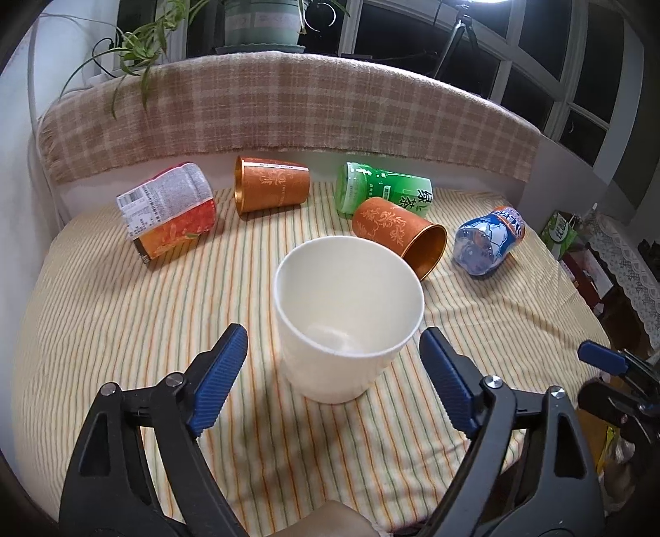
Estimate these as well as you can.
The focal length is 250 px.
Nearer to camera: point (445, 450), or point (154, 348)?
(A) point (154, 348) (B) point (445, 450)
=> B
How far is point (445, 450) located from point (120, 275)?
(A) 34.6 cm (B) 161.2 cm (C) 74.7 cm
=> A
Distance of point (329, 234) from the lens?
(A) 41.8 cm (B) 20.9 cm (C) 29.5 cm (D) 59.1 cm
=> C
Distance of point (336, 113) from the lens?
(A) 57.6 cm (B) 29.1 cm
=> B
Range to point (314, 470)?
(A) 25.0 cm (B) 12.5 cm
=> B
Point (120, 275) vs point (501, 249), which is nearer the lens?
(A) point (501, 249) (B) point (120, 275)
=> B
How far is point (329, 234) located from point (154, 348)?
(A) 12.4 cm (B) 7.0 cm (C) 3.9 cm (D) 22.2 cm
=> D
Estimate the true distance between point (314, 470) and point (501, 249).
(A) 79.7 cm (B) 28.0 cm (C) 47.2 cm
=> B
